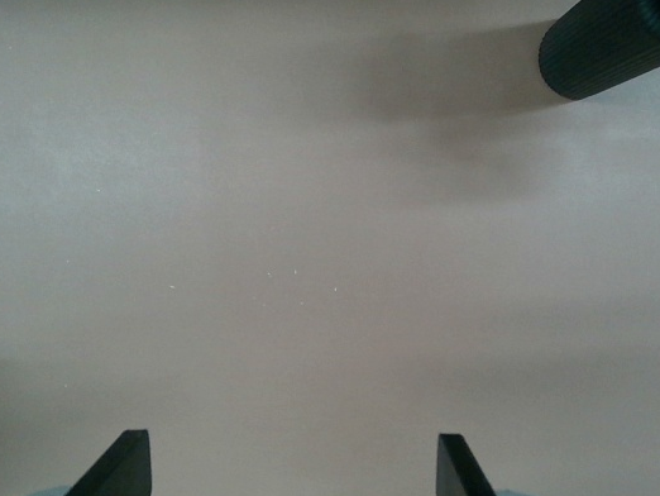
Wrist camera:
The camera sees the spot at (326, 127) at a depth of 58.0 centimetres.
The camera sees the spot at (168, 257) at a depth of 59.4 centimetres.
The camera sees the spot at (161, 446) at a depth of 61.5 centimetres.
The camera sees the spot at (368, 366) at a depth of 60.5 centimetres.
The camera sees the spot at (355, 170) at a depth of 58.5 centimetres.
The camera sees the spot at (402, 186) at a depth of 58.6 centimetres.
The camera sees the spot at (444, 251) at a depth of 59.2 centimetres.
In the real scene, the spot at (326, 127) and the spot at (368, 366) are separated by 29.5 centimetres, point to point.
